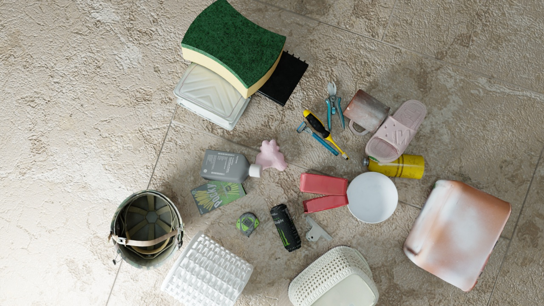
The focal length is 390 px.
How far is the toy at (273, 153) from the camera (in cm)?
115.3
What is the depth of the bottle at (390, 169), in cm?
112.8
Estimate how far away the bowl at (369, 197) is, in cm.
112.6
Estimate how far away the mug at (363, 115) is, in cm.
113.3
